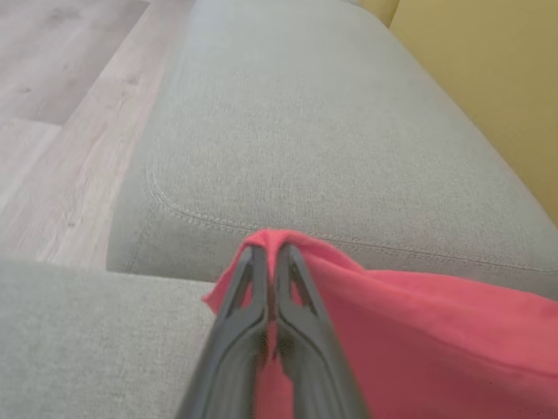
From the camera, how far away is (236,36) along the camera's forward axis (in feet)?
2.352

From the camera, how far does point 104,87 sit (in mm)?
1201

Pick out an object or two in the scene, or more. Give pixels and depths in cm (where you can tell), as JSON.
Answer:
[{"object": "grey seat cushion", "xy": [317, 116], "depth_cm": 52.9}, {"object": "garment", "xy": [479, 375]}]

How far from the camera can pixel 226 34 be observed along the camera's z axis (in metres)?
0.719

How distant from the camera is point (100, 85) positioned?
3.947 feet

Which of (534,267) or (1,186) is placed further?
(1,186)

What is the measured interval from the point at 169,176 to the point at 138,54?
1.235 meters

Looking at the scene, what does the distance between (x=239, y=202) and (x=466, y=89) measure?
678 millimetres

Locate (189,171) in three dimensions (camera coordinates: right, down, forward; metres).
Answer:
(-0.092, -0.039, 0.409)

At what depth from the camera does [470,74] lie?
0.846 m

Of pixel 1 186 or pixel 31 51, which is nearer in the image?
pixel 1 186

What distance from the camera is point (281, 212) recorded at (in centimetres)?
39.9

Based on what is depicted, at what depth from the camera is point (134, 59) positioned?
140.2cm

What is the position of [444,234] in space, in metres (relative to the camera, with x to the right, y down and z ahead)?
(0.182, 0.028, 0.439)

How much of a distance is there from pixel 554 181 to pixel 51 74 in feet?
4.255

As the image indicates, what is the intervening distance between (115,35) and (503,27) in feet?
4.418

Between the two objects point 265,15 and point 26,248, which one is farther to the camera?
point 265,15

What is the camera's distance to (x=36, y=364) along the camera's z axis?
0.660 feet
